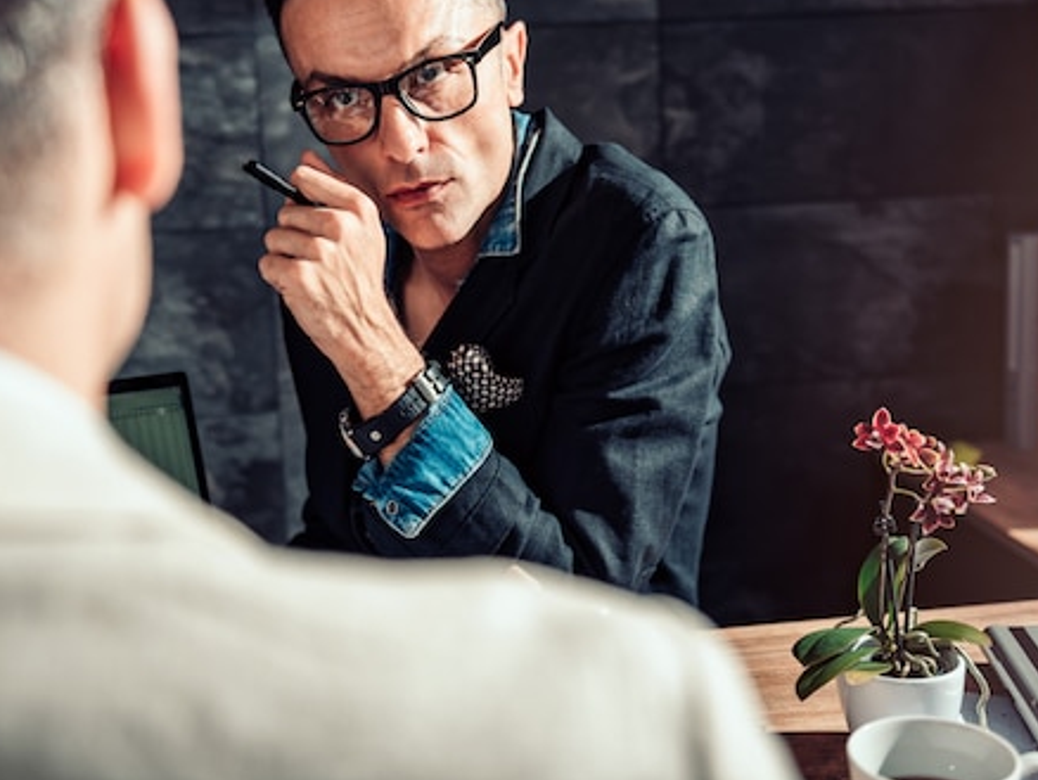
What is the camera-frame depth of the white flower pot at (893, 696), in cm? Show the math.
Edges: (840, 705), (965, 682)
Actual span parallel to the image plane: about 10.1 cm
Span in the image = sqrt((965 - 840)^2 + (705 - 682)^2) = 127 px
Focal length: about 1280 px
Distance from the camera = focal length * actual span / span in the image = 1280 * 10.1 / 127 = 101.8 cm
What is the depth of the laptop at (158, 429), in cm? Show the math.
Edges: (179, 371), (203, 500)
Actual span parallel to the image plane: about 14.5 cm
Span in the image = sqrt((203 - 179)^2 + (500 - 371)^2) = 131 px
Distance from the camera = focal length * actual span / span in the image = 1280 * 14.5 / 131 = 141.7 cm
